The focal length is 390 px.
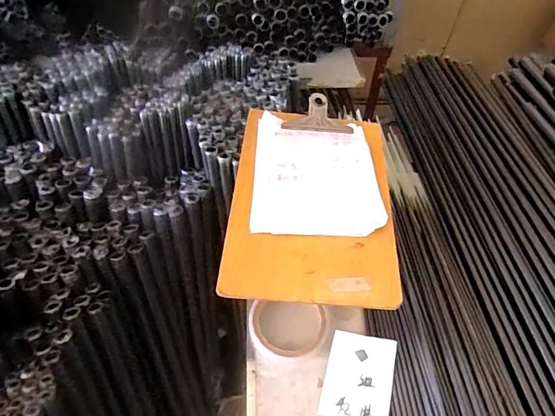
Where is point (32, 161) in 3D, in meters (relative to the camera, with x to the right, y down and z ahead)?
(-0.406, -0.077, 0.693)

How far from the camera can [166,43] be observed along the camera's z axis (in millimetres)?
731

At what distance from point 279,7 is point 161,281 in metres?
0.541

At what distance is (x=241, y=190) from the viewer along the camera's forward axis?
0.478m

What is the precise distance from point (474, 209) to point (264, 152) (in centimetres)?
34.4

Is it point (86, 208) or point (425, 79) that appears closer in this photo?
point (86, 208)

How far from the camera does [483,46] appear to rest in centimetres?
184.3

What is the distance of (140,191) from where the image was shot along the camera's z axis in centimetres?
69.3

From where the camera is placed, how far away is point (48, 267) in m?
0.621

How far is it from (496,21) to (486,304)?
5.895 ft

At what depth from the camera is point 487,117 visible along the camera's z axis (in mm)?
722

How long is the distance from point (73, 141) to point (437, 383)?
2.231 ft

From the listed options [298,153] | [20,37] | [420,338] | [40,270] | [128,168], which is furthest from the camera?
[20,37]

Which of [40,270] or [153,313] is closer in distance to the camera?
[40,270]

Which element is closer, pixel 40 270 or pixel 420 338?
pixel 420 338

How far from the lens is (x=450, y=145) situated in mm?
669

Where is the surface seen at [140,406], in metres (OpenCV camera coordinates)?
(-0.241, 0.354, 0.720)

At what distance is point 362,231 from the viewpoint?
443 mm

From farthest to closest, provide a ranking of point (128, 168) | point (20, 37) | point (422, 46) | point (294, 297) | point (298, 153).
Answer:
point (422, 46), point (20, 37), point (128, 168), point (298, 153), point (294, 297)

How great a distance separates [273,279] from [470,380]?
259 millimetres

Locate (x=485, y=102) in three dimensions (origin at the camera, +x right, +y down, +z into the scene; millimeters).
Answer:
(413, -210, 743)

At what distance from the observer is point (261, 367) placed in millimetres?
461

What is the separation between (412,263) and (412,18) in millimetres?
1766
